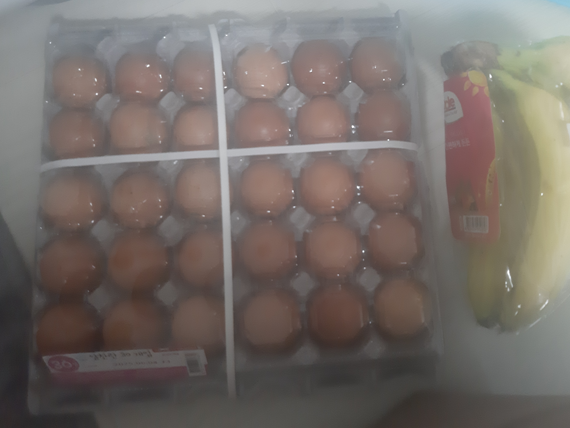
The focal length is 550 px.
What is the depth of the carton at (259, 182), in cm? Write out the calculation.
Opposite edges: (39, 213), (429, 213)
True size: about 29.8 cm
Size in pixels = 429 - 39 = 390 px
Depth = focal length * true size / size in pixels = 550 * 29.8 / 390 = 42.0 cm
